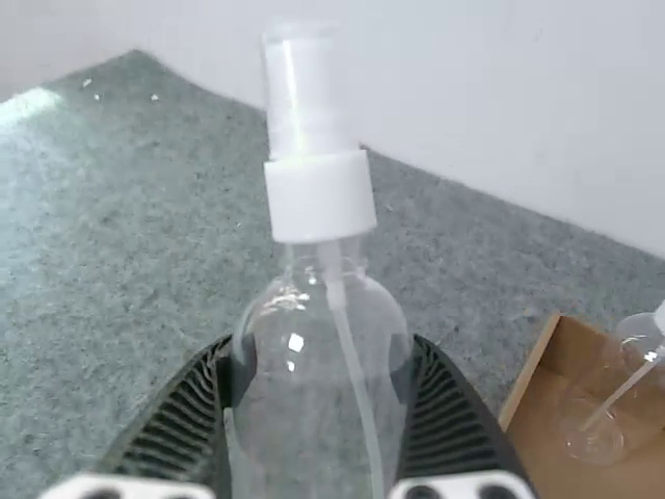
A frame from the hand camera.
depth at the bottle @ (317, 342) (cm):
10.5
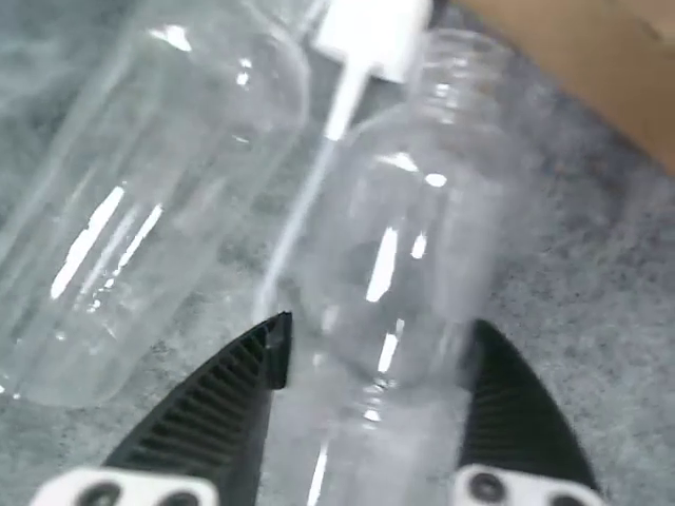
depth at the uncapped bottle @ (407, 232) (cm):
14.1
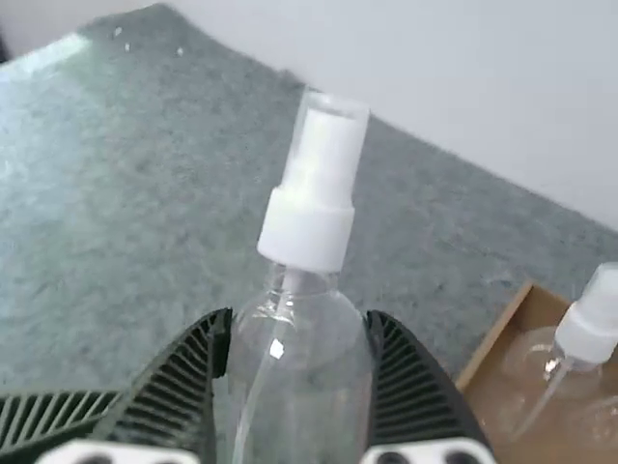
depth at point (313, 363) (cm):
11.7
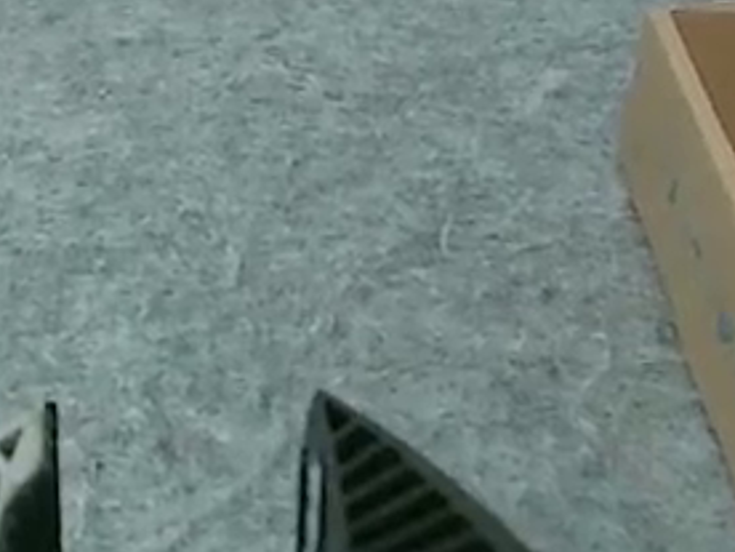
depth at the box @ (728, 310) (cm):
28.0
